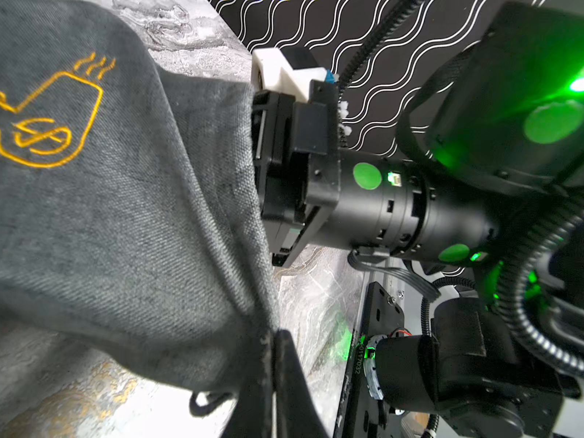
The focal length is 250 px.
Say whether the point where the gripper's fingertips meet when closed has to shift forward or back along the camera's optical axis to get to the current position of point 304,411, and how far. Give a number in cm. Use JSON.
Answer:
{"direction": "back", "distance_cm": 3.6}

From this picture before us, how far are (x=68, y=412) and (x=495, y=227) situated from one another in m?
0.243

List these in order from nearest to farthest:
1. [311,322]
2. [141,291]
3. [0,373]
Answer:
[141,291] → [0,373] → [311,322]

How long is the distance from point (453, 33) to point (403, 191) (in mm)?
337

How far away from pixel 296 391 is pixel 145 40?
0.337 meters

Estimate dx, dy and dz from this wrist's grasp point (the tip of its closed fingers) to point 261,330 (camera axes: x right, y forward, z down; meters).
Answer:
(-0.006, 0.000, -0.005)

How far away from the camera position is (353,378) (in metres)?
0.270

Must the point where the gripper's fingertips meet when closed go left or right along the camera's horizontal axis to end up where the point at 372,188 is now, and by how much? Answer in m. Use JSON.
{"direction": "right", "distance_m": 0.046}

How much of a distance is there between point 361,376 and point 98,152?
29.3 cm

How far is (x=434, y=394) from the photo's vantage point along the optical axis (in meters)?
0.230

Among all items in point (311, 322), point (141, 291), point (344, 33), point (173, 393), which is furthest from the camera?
point (344, 33)

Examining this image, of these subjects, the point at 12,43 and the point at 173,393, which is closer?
the point at 12,43

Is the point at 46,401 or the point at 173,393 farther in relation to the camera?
the point at 173,393

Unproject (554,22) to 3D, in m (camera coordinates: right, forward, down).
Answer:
(0.082, 0.079, -0.058)

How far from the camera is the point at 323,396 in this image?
24.1 cm

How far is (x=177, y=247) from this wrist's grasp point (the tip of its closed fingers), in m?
0.055

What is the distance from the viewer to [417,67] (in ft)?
1.193

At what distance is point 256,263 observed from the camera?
101 mm

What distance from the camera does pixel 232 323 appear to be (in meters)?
0.099

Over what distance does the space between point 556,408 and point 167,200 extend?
0.277 meters

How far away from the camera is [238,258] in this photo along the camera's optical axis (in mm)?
102

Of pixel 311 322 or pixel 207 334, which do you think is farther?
pixel 311 322

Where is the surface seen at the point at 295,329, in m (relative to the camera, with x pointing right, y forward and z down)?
(0.002, 0.247, 0.101)

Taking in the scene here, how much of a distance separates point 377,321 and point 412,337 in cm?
6.0

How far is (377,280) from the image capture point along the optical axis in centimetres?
37.8

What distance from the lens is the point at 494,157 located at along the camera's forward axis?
4.58 inches

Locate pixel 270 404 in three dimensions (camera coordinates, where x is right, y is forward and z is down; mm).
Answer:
(-6, 64, 44)
